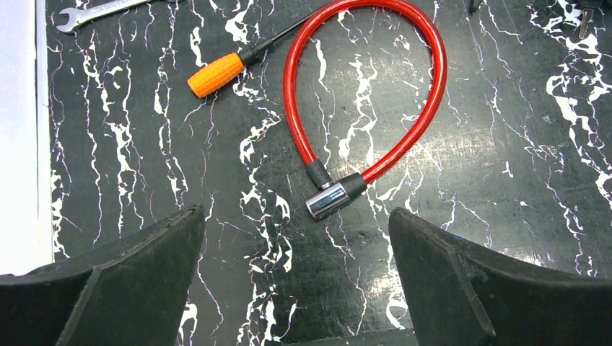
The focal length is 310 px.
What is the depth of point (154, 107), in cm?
36.7
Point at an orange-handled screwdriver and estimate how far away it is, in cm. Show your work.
Position in the image: (224, 70)
Endpoints: (192, 89), (305, 22)
Apparent span = √((305 - 192)² + (89 - 22)²) = 131 px
True span ≈ 14.8 cm
Distance from the camera = focal length · true span / apparent span = 310 · 14.8 / 131 = 35.0 cm
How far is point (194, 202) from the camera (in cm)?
34.3
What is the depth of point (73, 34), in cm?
40.0
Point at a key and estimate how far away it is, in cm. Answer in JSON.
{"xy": [587, 17], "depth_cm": 31.0}
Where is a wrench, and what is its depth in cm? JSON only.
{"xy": [79, 16], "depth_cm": 39.8}
